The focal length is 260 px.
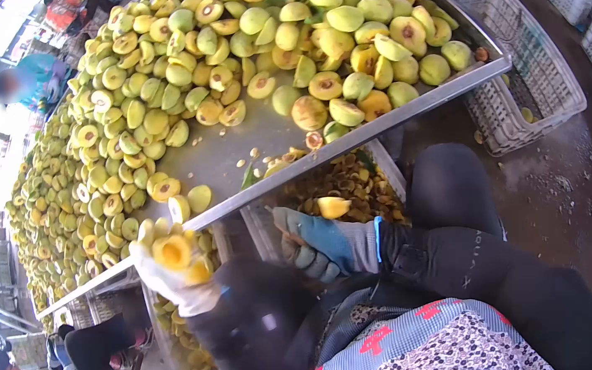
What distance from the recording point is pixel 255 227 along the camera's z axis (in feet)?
1.94

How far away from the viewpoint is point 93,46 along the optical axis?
18.65 inches

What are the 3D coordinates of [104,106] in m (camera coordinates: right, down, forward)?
(-0.446, -0.198, 0.462)

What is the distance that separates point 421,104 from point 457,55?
0.486 feet

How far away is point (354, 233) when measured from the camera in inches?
11.68

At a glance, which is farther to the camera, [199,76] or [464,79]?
[199,76]

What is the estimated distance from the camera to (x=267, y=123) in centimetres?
48.3

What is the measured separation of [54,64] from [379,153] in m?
1.84

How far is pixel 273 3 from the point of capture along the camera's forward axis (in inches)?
16.56

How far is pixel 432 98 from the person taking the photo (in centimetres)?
33.3

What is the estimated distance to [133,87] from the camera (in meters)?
0.47

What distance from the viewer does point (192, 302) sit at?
293 millimetres

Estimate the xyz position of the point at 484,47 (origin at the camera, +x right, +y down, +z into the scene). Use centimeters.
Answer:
(36.9, -26.8, 33.6)

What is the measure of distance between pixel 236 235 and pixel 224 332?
1.371 feet

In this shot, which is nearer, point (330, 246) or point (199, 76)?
point (330, 246)

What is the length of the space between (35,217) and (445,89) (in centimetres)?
127.9

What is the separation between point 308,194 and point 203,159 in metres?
0.27

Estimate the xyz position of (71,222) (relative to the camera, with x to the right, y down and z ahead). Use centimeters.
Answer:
(-76.7, 11.5, 62.1)

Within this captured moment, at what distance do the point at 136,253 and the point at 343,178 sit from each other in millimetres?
490

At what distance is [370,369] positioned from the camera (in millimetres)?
187
